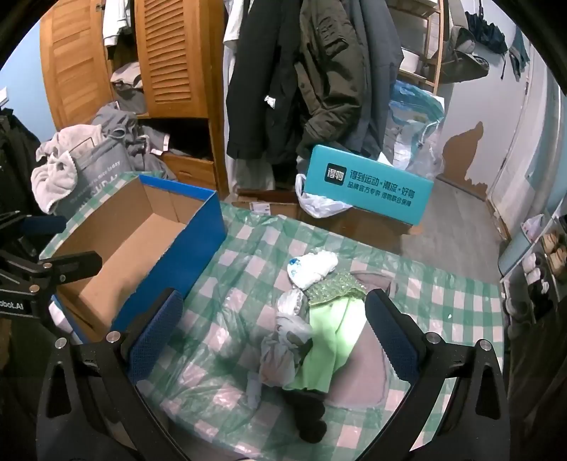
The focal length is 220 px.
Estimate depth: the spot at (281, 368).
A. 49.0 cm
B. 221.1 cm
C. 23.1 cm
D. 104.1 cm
C
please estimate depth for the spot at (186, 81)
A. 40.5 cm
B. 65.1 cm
B
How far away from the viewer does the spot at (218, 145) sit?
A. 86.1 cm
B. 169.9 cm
A
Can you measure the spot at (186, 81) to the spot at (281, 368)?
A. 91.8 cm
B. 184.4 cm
A
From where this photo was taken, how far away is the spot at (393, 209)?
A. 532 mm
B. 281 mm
A
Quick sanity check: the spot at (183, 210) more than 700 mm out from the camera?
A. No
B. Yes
A
